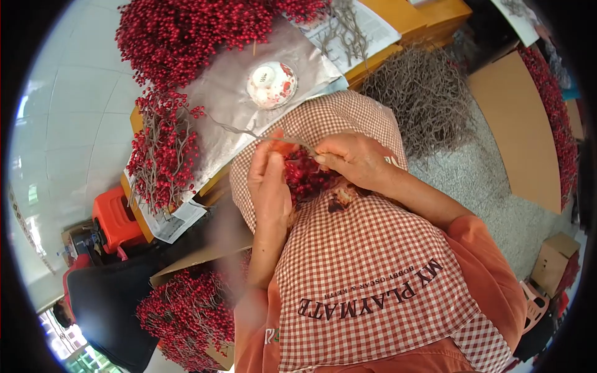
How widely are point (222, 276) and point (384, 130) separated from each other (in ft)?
2.293

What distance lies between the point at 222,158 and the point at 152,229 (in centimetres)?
73.1

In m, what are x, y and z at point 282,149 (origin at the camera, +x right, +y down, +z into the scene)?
(-0.031, -0.059, 0.300)

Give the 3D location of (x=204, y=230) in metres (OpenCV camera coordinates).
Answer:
(-0.643, 0.292, 1.126)

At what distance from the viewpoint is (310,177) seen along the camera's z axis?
0.396 metres

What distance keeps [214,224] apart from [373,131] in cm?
105.1

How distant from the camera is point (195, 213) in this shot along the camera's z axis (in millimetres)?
725

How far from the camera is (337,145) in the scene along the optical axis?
24.7cm

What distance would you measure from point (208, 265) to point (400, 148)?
2.994ft

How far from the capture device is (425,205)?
247 millimetres

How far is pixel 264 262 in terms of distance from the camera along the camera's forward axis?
30.6cm

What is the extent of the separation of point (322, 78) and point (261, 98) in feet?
0.447

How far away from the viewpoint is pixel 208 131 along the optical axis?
44.6cm

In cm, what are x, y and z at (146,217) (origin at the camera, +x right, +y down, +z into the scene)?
(-80.1, 15.6, 73.7)

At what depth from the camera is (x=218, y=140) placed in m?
0.441

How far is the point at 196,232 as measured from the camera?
115.3 centimetres

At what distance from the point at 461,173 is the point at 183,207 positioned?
134.1 cm

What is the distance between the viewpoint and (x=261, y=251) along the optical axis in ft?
1.001
